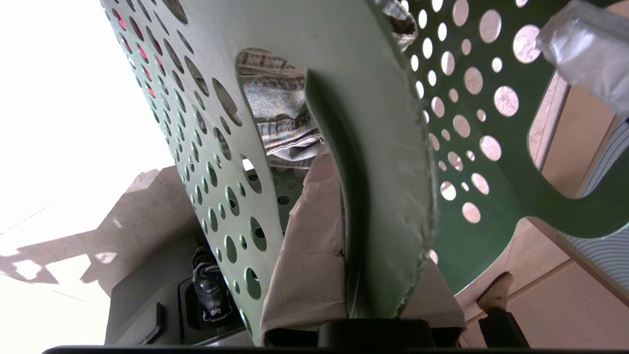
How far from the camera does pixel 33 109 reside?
37.5cm

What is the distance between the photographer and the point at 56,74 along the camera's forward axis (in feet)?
1.192

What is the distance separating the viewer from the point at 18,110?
37.0 cm

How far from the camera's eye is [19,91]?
359 mm

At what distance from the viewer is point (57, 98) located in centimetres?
37.9

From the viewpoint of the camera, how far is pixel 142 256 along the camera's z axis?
0.602m

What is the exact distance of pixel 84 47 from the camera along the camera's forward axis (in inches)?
14.14

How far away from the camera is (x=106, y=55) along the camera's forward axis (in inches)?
14.69

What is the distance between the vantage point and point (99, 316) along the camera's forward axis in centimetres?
65.6
